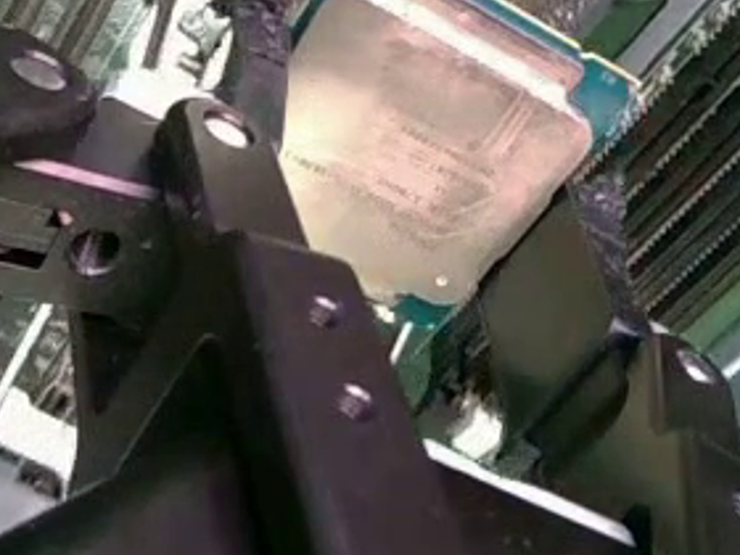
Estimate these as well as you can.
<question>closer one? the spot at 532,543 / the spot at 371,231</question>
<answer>The spot at 532,543.</answer>
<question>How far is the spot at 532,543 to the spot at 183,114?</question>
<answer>2.1 in.</answer>
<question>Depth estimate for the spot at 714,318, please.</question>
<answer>8.3 in.</answer>
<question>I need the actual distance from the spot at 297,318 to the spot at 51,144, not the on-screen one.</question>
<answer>1.3 in.</answer>
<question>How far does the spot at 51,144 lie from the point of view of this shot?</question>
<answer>3.9 in.</answer>
